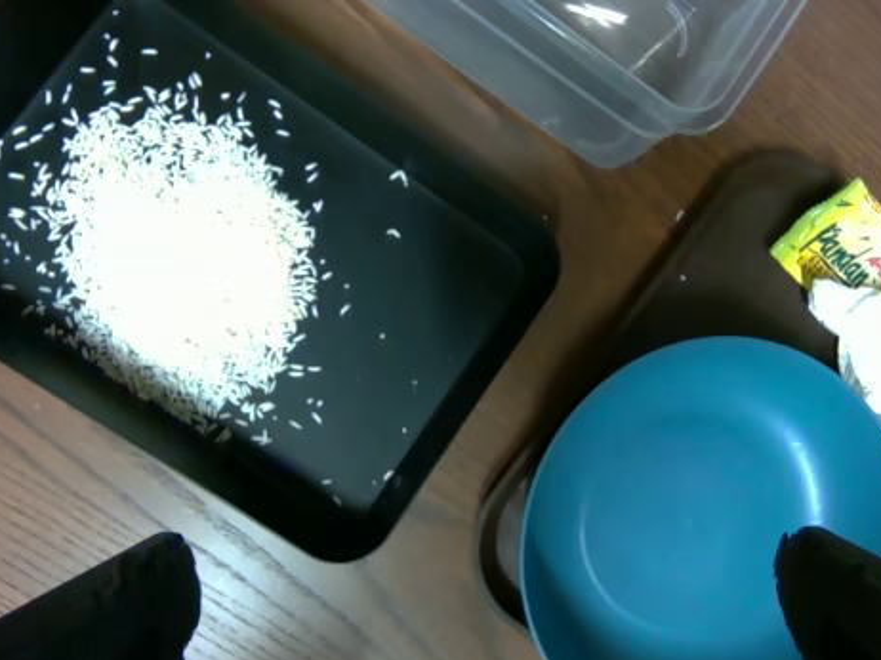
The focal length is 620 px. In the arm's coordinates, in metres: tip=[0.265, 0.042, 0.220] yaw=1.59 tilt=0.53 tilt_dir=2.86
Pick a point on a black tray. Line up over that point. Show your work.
Black tray: at (447, 287)
Spot straight below the gripper: (407, 429)
Offset right in the picture ≈ 0.020 m
Offset up in the picture ≈ 0.074 m
Picture right, in the arm's axes = (cos(yaw), sin(yaw)) = (cos(1.59), sin(1.59)) = (-0.019, 1.000)
Picture up, in the arm's axes = (-sin(yaw), cos(yaw)) = (-1.000, -0.019)
Move = offset right · picture right + offset up · picture up = 0.020 · (-0.019, 1.000) + 0.074 · (-1.000, -0.019) = (-0.074, 0.019) m
New position = tip + move = (0.265, 0.042) + (-0.074, 0.019) = (0.191, 0.061) m
Distance to move = √((-0.074)² + 0.019²) = 0.076 m
Lined up to begin with (within 0.02 m)? 0.076 ≥ 0.02, so no
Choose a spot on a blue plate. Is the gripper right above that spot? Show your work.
Blue plate: at (721, 449)
Spot straight below the gripper: (407, 429)
Offset right in the picture ≈ 0.173 m
Offset up in the picture ≈ -0.012 m
Picture right, in the arm's axes = (cos(yaw), sin(yaw)) = (cos(1.59), sin(1.59)) = (-0.019, 1.000)
Picture up, in the arm's axes = (-sin(yaw), cos(yaw)) = (-1.000, -0.019)
Move = offset right · picture right + offset up · picture up = 0.173 · (-0.019, 1.000) + (-0.012) · (-1.000, -0.019) = (0.009, 0.173) m
New position = tip + move = (0.265, 0.042) + (0.009, 0.173) = (0.274, 0.215) m
Distance to move = √(0.009² + 0.173²) = 0.173 m
Lined up (within 0.02 m)? 0.173 ≥ 0.02, so no
